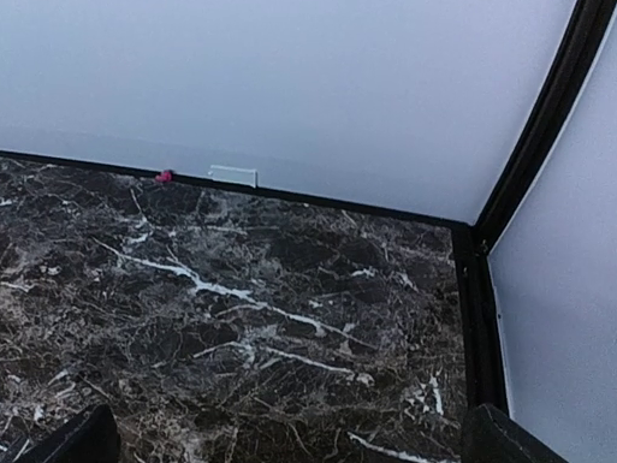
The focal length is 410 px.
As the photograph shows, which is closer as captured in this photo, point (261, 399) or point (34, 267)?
point (261, 399)

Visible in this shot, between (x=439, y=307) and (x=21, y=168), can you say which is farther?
(x=21, y=168)

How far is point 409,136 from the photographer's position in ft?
1.538

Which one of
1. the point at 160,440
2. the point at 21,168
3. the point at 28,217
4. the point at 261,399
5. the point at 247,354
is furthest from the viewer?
the point at 21,168

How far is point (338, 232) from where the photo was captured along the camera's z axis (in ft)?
1.594

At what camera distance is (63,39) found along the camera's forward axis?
0.407 meters

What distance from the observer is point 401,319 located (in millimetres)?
413

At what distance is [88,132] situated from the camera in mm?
511

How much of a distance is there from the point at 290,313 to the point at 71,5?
43.1 centimetres

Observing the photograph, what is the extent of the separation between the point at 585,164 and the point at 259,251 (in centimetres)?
36.3

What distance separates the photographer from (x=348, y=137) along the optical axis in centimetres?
48.1

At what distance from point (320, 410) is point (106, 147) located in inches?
17.56

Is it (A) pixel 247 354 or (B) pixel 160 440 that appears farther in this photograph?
(A) pixel 247 354

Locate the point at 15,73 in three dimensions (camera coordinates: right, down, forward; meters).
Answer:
(-0.407, -0.220, 0.444)

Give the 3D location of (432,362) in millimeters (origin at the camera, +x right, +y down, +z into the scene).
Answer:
(123, 129, 382)

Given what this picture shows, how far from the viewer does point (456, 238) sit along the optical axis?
0.523 meters

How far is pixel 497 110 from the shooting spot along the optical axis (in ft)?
1.397

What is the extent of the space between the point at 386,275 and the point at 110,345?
11.70 inches

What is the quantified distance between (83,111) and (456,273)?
1.724 ft

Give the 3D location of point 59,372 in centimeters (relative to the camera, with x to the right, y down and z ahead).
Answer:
(-23.1, 13.3, 32.2)

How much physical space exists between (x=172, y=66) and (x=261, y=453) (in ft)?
1.352

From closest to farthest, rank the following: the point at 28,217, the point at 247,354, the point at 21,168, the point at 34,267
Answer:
1. the point at 247,354
2. the point at 34,267
3. the point at 28,217
4. the point at 21,168

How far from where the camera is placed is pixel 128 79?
44.8cm
